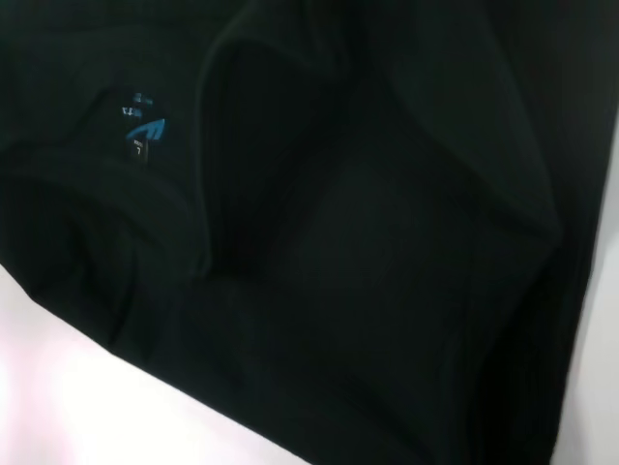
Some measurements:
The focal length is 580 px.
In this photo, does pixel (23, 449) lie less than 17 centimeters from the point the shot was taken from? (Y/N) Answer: N
